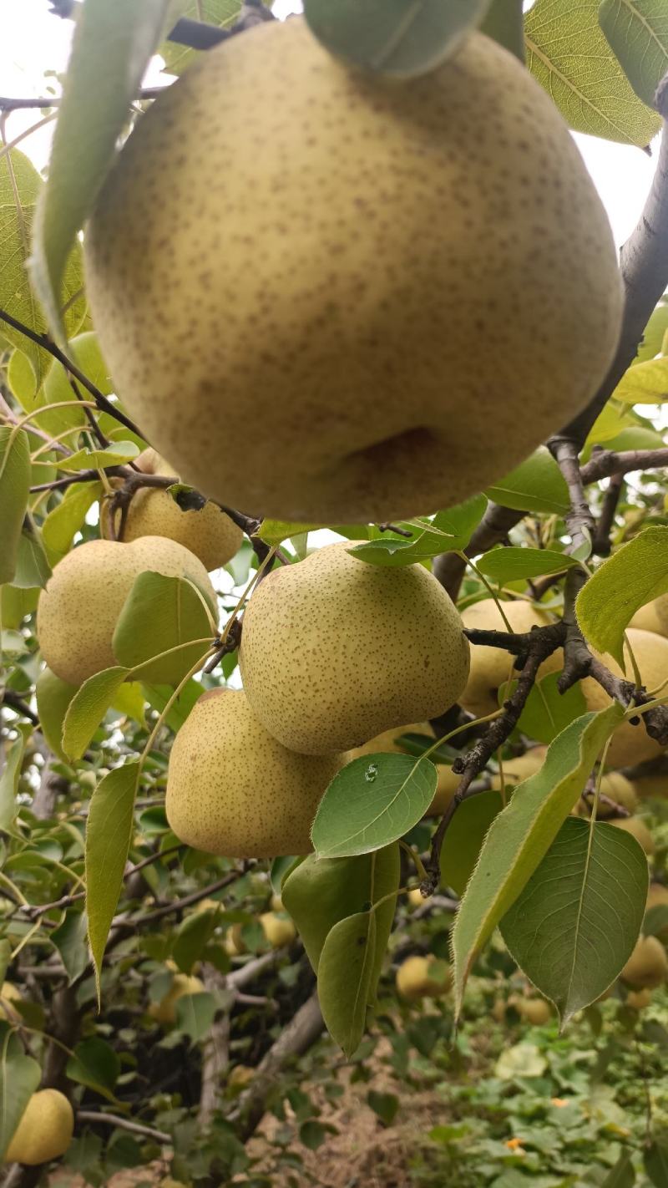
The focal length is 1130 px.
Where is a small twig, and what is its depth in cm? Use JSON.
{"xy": [491, 739], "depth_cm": 39.8}
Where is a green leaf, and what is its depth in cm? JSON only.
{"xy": [526, 835], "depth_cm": 27.0}
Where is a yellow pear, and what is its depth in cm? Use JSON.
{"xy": [350, 279], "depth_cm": 19.6}
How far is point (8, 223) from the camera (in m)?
0.404
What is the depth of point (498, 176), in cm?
20.3
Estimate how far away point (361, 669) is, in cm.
39.9
